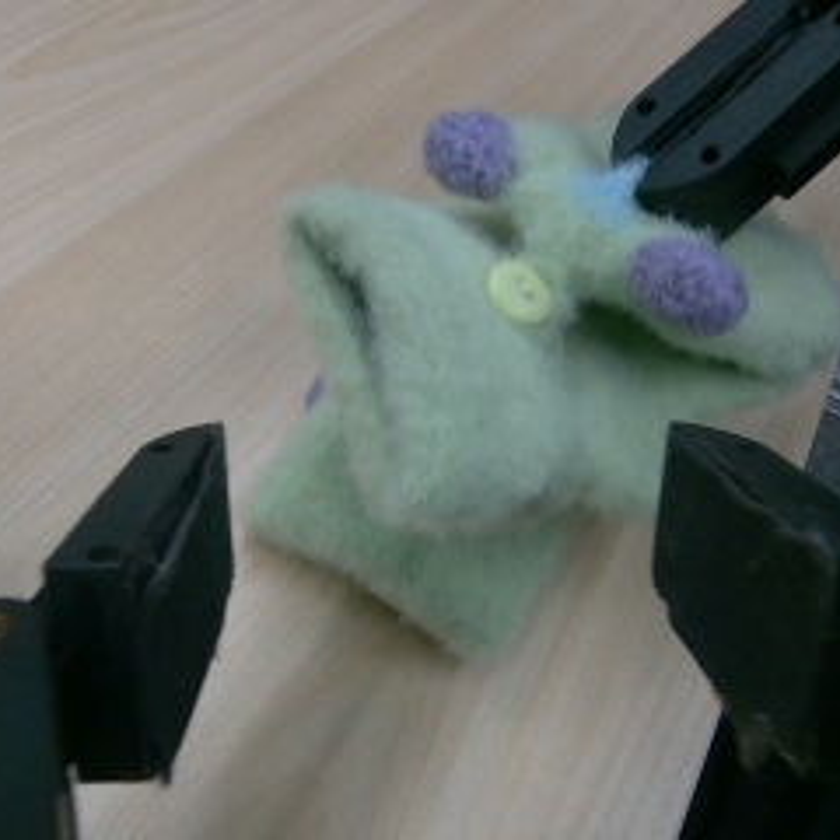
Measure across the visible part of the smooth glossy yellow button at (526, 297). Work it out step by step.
Actual size: about 1.1 cm
Edge pixels: (496, 266), (545, 316)
Size in pixels = sqrt((545 - 496)^2 + (316 - 266)^2) = 70 px
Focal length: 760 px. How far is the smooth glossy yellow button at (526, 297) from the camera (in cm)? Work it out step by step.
Depth = focal length * actual size / size in pixels = 760 * 1.1 / 70 = 11.9 cm
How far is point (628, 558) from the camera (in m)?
0.174
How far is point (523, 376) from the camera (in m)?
0.115
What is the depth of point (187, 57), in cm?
25.6
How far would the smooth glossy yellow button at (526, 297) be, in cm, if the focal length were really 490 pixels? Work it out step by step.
Depth = focal length * actual size / size in pixels = 490 * 1.1 / 70 = 7.7 cm
